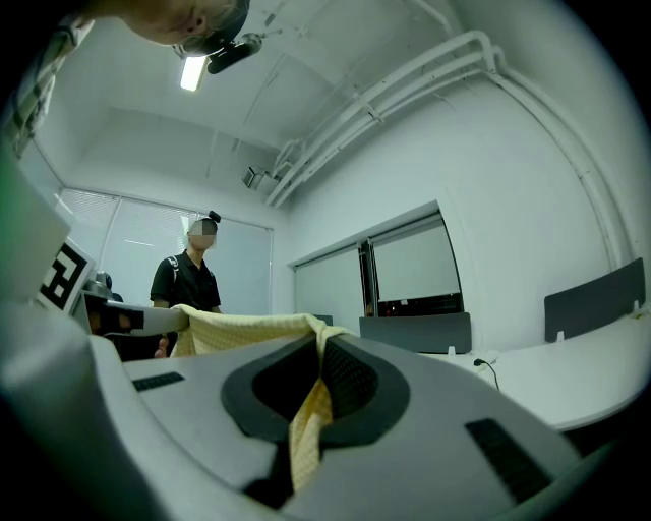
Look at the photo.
### How distant is the spot at <407, 338> from the spot at <365, 221>?
a: 0.4 m b: 1.0 m c: 1.7 m d: 0.6 m
b

### Depth of the spot at <407, 338> from the viewer?
a: 0.5 m b: 0.9 m
b

### How long would a straight line from the spot at <327, 255> to the spot at <371, 282> be?
a: 0.7 m b: 0.4 m c: 2.9 m d: 1.4 m
a

### Depth of the spot at <235, 269> from the viewer?
a: 1.0 m b: 0.5 m c: 0.3 m d: 2.0 m
d

### Estimate depth: the spot at <389, 248>.
a: 0.4 m b: 1.4 m c: 0.8 m
b

### For the spot at <327, 255> and the spot at <365, 221>, which is farther from the camera?
a: the spot at <365, 221> b: the spot at <327, 255>
b

### How far back from the lens is the spot at <306, 236>?
a: 2.1 m b: 1.2 m
a

